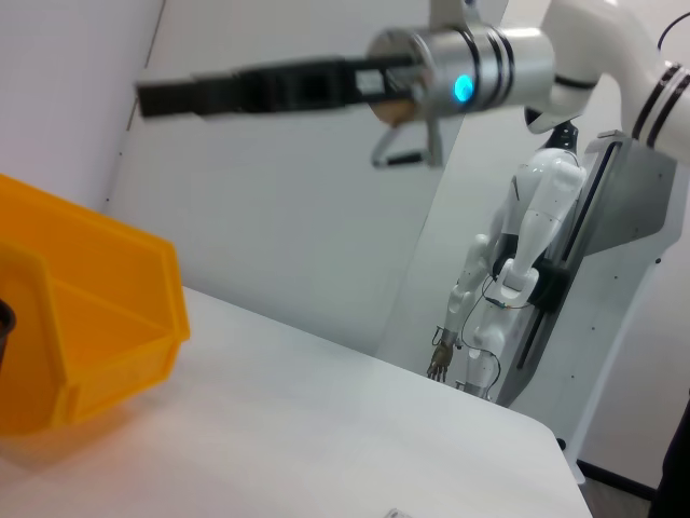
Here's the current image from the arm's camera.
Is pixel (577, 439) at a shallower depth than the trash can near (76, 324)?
No.
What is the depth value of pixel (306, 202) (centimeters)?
Roughly 82.8 cm.
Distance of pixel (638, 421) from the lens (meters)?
2.831 m.
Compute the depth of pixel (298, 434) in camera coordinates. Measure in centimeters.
The camera is 53.4 cm from pixel (298, 434).
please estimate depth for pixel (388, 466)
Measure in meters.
Roughly 0.533 m from the viewpoint.
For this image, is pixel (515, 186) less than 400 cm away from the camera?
Yes.
